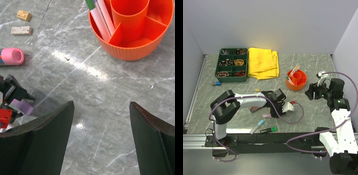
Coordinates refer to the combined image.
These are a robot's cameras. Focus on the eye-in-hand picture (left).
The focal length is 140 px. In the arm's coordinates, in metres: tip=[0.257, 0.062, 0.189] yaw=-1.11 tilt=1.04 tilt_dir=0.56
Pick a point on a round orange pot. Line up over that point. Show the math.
Round orange pot: at (132, 51)
Going straight down, the gripper lands at: (117, 107)
Gap right in the image ≈ 0.035 m
Gap up in the image ≈ 0.095 m
Image right, in the arm's axes = (cos(yaw), sin(yaw)) = (cos(-1.11), sin(-1.11)) = (0.445, -0.896)
Image up, in the arm's axes = (-sin(yaw), cos(yaw)) = (0.896, 0.445)
Move = gap right * image right + gap up * image up = 0.035 * (0.445, -0.896) + 0.095 * (0.896, 0.445) = (0.101, 0.011) m
Goal = tip + move = (0.257, 0.062) + (0.101, 0.011) = (0.358, 0.073) m
Distance to move = sqrt(0.101^2 + 0.011^2) = 0.102 m
Lined up before the move (within 0.02 m)? 0.102 >= 0.02, so no
